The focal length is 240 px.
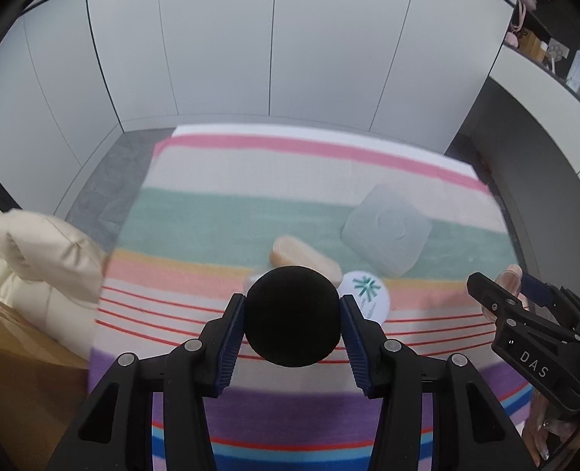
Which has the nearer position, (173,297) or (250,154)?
(173,297)

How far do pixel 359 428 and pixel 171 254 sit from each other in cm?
24.0

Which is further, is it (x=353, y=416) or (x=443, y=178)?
(x=443, y=178)

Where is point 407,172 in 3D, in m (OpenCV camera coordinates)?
(0.170, -0.093, 0.305)

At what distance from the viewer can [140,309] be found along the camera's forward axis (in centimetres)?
18.1

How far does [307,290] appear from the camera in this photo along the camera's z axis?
111mm

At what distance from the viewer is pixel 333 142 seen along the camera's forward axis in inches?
12.59

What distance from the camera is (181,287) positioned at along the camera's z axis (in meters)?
0.20

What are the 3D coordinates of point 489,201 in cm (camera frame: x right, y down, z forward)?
(35.5, -6.4, 30.4)

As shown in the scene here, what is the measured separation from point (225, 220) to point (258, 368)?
0.15 m

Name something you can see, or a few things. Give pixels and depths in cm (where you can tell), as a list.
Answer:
- black round puff [292,316]: 10.7 cm
- cream padded jacket [36,258]
- dark counter [530,143]

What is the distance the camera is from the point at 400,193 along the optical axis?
0.28 metres

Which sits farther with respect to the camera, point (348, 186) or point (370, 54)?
point (370, 54)

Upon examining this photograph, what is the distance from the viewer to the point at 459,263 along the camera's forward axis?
23.4cm

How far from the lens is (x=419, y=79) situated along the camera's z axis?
0.70 meters

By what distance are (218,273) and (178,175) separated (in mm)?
144

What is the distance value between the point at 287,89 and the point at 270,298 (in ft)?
3.23

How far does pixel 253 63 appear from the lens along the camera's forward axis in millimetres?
757
